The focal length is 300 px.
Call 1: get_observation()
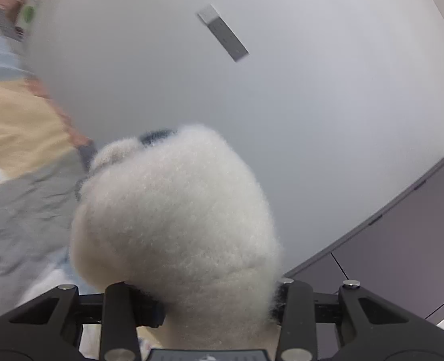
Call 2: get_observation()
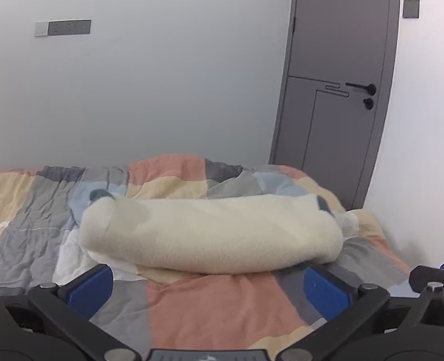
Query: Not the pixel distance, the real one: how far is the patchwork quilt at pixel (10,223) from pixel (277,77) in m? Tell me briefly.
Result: roughly 1.75 m
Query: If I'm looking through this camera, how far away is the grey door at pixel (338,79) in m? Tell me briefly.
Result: That's 1.37 m.
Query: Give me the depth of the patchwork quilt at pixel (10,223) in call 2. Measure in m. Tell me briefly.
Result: Roughly 0.56 m.
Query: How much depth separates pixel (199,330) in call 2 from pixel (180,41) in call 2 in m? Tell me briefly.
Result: Estimated 1.27 m.
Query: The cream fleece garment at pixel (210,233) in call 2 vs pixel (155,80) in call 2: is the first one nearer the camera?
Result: yes
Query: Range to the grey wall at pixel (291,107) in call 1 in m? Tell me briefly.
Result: 1.58 m or so.
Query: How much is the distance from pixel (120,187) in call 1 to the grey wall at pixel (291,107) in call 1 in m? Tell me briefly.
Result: It comes to 1.59 m.
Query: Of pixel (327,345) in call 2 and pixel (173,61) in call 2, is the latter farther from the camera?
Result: yes
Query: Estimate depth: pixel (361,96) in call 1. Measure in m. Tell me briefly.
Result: It's roughly 1.55 m from the lens.
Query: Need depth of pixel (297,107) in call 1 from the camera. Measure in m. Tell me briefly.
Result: It's 1.58 m away.
